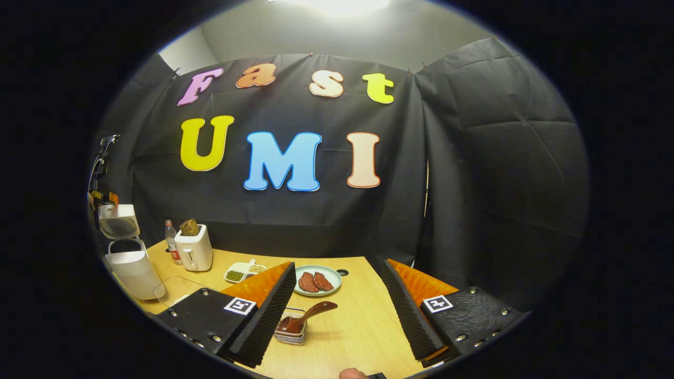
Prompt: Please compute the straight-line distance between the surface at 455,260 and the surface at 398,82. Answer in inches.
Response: 48.4 inches

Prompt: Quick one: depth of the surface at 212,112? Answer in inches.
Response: 23.5 inches

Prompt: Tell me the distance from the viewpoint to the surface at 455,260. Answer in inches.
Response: 22.6 inches

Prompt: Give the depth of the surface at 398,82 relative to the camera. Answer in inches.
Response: 34.0 inches

